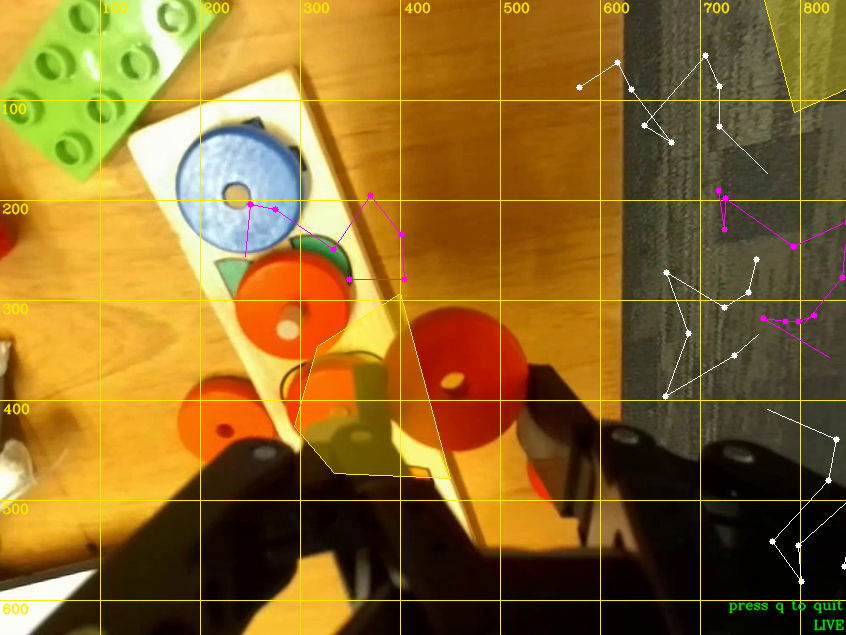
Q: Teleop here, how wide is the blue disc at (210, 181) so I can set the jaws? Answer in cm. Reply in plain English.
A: The estimated width of the blue disc at (210, 181) is 3.6 cm.
